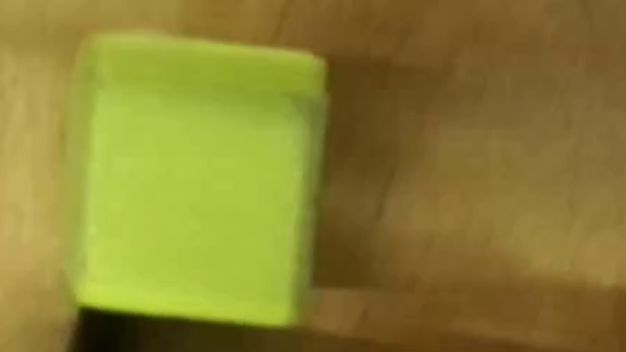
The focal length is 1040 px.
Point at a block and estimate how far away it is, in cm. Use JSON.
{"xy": [199, 184], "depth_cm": 12.6}
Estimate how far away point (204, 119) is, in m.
0.12
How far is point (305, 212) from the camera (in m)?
0.13
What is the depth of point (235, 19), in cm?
15.0
